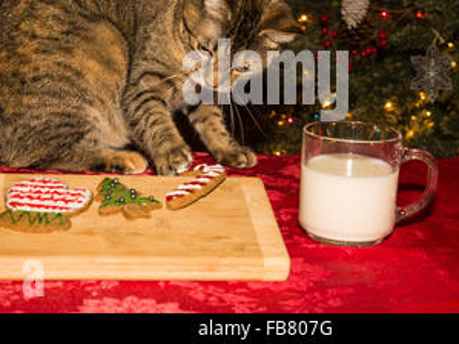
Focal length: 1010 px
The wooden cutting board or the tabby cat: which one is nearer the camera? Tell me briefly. Going with the wooden cutting board.
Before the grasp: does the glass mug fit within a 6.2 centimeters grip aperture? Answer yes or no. No.
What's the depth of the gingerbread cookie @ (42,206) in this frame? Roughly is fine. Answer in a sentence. I'd estimate 87 centimeters.
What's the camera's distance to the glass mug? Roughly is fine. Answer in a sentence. The glass mug sits about 86 centimeters away.
